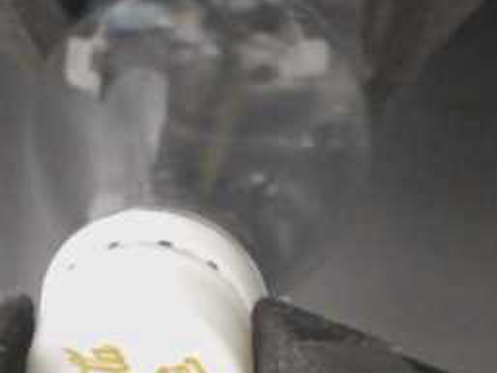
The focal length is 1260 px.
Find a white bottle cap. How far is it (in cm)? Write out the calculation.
Location: (144, 352)
Opposite edges: (34, 336), (252, 364)
Size in the image = √((252 − 34)² + (364 − 336)²) = 220 px
Actual size ≈ 2.7 cm
Depth = focal length × actual size ÷ size in the image = 1260 × 2.7 ÷ 220 = 15.5 cm
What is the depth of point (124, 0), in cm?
21.8
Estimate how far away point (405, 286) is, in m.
0.360
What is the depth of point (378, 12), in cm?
25.3
